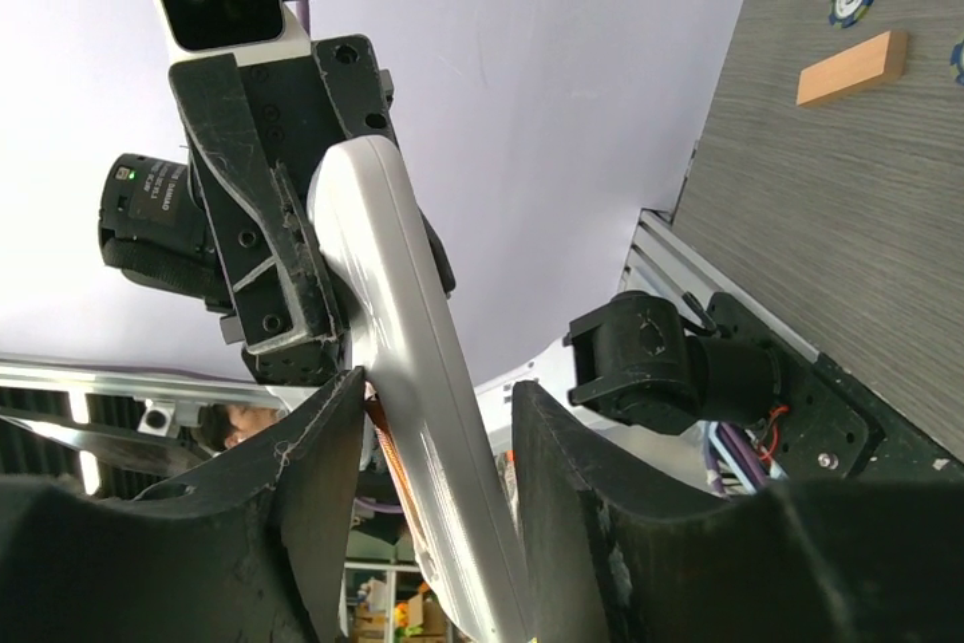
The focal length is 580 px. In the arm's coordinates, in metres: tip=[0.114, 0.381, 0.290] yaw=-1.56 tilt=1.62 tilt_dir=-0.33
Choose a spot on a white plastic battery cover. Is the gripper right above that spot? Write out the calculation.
White plastic battery cover: pixel (364, 215)
Where the gripper would land: right of the image
Offset right in the image: about 0.045 m, after correcting for the viewing angle (in raw pixels, the point is left of the landing spot)
Offset up in the image: about -0.003 m
Image right, in the arm's axes = (cos(yaw), sin(yaw)) = (cos(-1.56), sin(-1.56)) = (0.011, -1.000)
Image up, in the arm's axes = (-sin(yaw), cos(yaw)) = (1.000, 0.011)
Move = offset right * image right + offset up * image up = 0.045 * (0.011, -1.000) + (-0.003) * (1.000, 0.011) = (-0.003, -0.045) m
Goal = tip + move = (0.114, 0.381) + (-0.003, -0.045) = (0.111, 0.336) m
Length of the move = sqrt((-0.003)^2 + (-0.045)^2) = 0.045 m
Lined up (within 0.02 m)? 0.045 >= 0.02, so no
